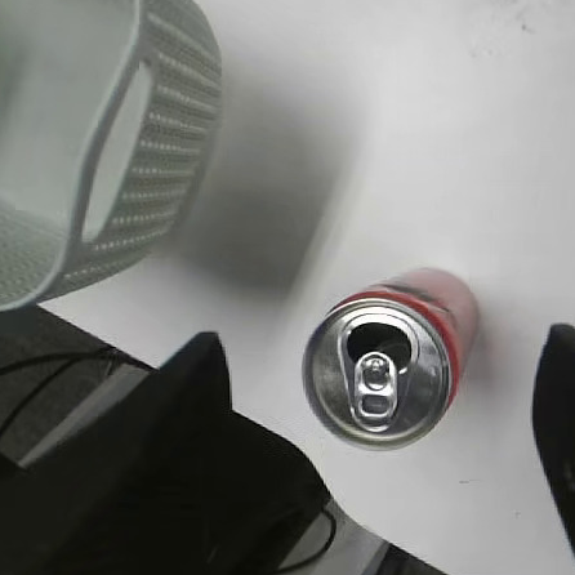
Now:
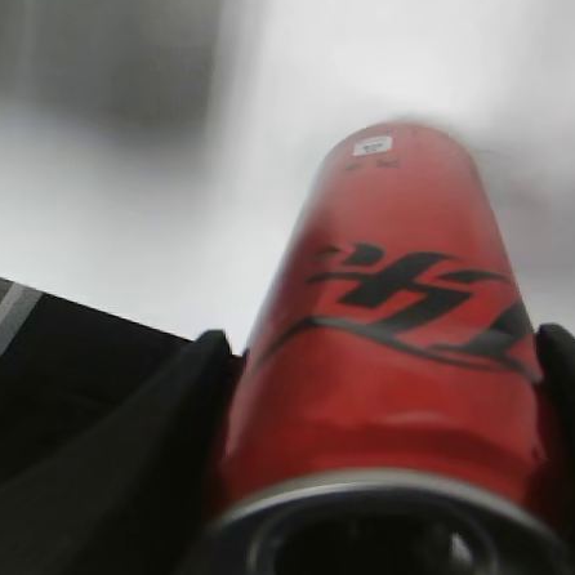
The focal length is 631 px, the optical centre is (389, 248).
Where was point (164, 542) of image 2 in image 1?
on the gripper
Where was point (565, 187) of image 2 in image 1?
[502, 349]
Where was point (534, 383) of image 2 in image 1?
on the gripper
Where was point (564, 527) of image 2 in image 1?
on the gripper
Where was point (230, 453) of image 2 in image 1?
on the gripper
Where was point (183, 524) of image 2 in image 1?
on the gripper
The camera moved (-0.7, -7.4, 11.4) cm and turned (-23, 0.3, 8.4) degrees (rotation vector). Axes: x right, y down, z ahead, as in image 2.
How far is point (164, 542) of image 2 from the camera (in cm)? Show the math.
Match in image 1: it moves with the camera, so can't triangulate
Depth by eye ≈ 8.3 cm
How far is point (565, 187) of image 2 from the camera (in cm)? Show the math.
Match in image 1: (502, 349)
Lens distortion: small
Corrected for the turn = (502, 349) rotated by (23, -0.3, -8.4) degrees = (496, 75)
Disparity in y = 75 − 187 = -112 px
Pixels from centre = 75 − 248 = -173 px
Depth = (focal length × move down − pixels from centre × move ahead) ÷ disparity = (631 × (-7.4) − (-173) × 11.4) ÷ (-112) = (-4669.4 − (-1972.2)) ÷ (-112) = -2697.2 ÷ (-112) = 24.1 cm
